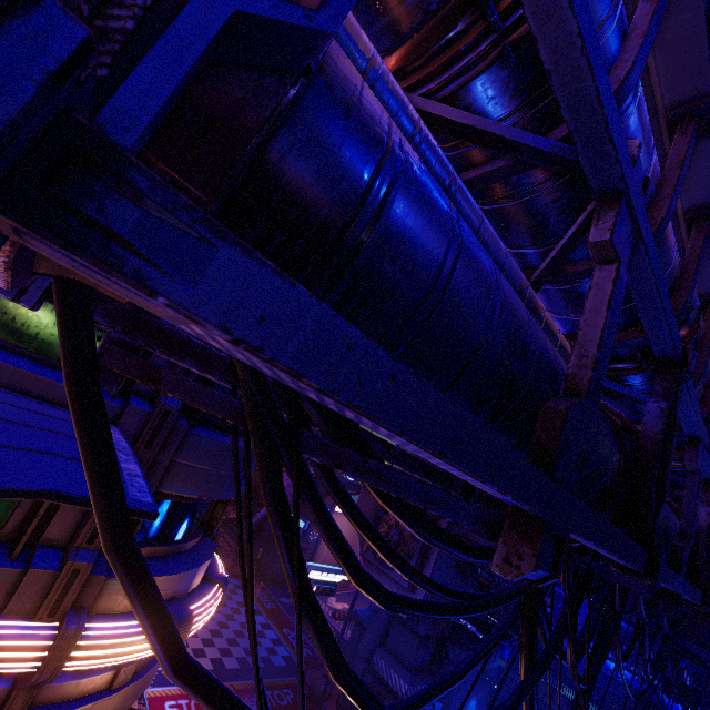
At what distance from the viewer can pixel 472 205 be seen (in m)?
2.96

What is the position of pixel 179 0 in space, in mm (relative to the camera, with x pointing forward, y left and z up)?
(773, 383, 772)

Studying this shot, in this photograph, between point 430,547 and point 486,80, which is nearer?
point 486,80

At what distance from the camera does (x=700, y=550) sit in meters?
6.33

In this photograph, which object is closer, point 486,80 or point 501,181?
point 486,80

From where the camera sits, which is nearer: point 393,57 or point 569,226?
point 393,57

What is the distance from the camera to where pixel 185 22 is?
66cm

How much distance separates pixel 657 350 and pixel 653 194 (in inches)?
62.3

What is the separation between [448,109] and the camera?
272cm

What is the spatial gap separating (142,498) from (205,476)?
15.9 ft

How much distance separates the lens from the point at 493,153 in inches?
122

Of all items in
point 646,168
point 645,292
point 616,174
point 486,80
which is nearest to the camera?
point 616,174

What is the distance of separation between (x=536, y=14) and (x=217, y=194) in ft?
6.29

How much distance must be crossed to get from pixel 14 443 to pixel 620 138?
5.51 meters

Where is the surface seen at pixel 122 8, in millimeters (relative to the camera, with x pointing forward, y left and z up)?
(696, 456, 680)

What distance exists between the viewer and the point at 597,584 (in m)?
6.44

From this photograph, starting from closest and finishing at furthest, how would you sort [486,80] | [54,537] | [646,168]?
[486,80] → [646,168] → [54,537]

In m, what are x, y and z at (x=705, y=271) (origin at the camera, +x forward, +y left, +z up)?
(5.37, -5.30, 1.27)

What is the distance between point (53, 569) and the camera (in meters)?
6.17

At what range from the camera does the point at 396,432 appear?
106 cm

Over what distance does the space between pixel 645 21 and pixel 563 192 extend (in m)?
1.20

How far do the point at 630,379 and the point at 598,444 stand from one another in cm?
348

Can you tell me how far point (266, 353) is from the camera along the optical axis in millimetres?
780
